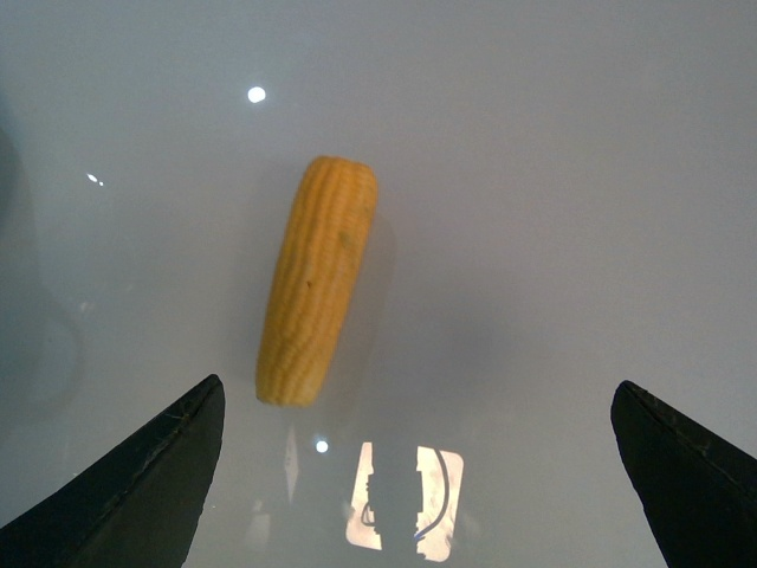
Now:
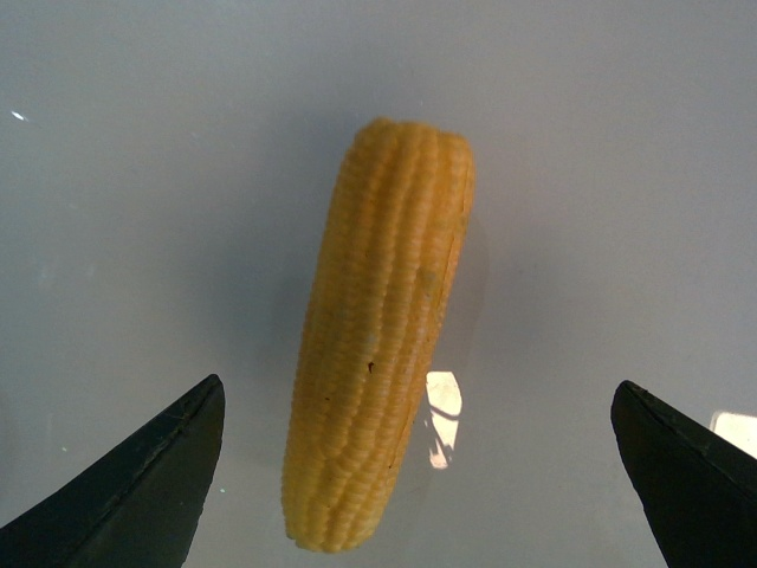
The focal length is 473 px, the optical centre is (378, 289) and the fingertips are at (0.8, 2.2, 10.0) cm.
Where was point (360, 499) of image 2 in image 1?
[301, 368]
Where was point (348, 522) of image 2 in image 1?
[293, 382]
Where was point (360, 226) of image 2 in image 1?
[305, 208]
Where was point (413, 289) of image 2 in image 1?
[335, 242]
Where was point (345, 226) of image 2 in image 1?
[298, 210]
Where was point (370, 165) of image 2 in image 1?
[313, 177]
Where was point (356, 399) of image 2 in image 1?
[300, 303]
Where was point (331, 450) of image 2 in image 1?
[285, 333]
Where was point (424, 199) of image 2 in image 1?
[341, 194]
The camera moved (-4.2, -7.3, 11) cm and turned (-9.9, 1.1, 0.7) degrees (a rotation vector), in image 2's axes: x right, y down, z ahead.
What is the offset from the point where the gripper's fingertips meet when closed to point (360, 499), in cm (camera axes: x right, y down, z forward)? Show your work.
In image 1: (301, 368)
Lens distortion: small
With the camera's turn undone = (301, 368) rotated by (9.9, -1.1, -0.7) degrees = (293, 287)
Disparity in y = 287 - 499 = -212 px
Pixels from centre = 287 - 289 = -2 px
Depth = (focal length * move down - pixels from centre * move ahead) / disparity = (473 * (-7.3) - (-2) * 11) / (-212) = (-3452.9 - (-22)) / (-212) = -3430.9 / (-212) = 16.2 cm
Right of the camera = (x - centre x) * depth / focal length = (360 - 378) * 16.2 / 473 = -0.6 cm
Down from the camera = (y - centre y) * depth / focal length = (499 - 289) * 16.2 / 473 = 7.2 cm
From the fingertips = (right, down, depth) - fingertips = (-0.6, 7.2, 16.2) - (0.8, 2.2, 10.0) = (-1.4, 5.0, 6.2) cm
Would closing now pinch that exact spot? no
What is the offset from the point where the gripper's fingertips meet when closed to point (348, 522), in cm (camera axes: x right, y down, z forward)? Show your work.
In image 1: (293, 382)
Lens distortion: small
With the camera's turn undone = (293, 382) rotated by (9.9, -1.1, -0.7) degrees = (286, 300)
Disparity in y = 300 - 522 = -222 px
Pixels from centre = 300 - 289 = 11 px
Depth = (focal length * move down - pixels from centre * move ahead) / disparity = (473 * (-7.3) - 11 * 11) / (-222) = (-3452.9 - 121) / (-222) = -3573.9 / (-222) = 16.1 cm
Right of the camera = (x - centre x) * depth / focal length = (348 - 378) * 16.1 / 473 = -1.0 cm
Down from the camera = (y - centre y) * depth / focal length = (522 - 289) * 16.1 / 473 = 7.9 cm
From the fingertips = (right, down, depth) - fingertips = (-1.0, 7.9, 16.1) - (0.8, 2.2, 10.0) = (-1.8, 5.7, 6.1) cm
Would closing now pinch that exact spot? no
